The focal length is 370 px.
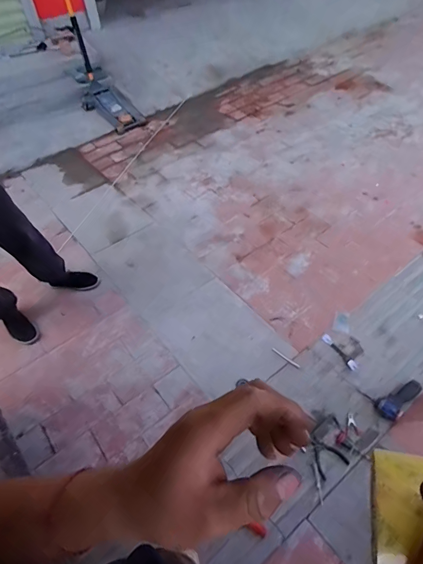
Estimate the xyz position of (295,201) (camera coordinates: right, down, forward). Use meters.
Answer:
(0.533, -0.512, 2.363)

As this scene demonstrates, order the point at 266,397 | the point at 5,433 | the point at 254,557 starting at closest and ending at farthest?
the point at 266,397
the point at 5,433
the point at 254,557

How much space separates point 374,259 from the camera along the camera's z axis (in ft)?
6.701

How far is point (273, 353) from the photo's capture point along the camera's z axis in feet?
5.545

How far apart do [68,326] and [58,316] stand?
77mm

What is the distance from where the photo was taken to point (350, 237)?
2.153m

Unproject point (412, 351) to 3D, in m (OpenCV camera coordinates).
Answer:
(0.911, 0.314, 1.684)

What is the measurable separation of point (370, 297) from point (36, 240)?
1644 mm

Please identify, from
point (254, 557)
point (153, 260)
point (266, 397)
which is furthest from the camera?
point (153, 260)

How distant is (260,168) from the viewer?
8.641 feet

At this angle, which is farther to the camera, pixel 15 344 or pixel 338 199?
pixel 338 199

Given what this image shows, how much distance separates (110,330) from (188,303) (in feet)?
1.338

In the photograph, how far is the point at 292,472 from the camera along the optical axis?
9.19 inches

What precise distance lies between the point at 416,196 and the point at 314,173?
0.658 meters

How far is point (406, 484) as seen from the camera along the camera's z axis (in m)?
0.209

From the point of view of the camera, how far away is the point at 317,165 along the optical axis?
103.09 inches

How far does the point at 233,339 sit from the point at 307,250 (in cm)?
74.2

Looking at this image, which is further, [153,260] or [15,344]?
[153,260]

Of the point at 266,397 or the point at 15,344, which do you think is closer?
the point at 266,397

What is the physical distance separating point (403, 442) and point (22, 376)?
1.611m

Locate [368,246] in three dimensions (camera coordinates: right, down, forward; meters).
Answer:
(0.889, -0.199, 2.100)

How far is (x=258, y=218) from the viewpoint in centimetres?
227.7

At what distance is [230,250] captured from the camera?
2127 millimetres
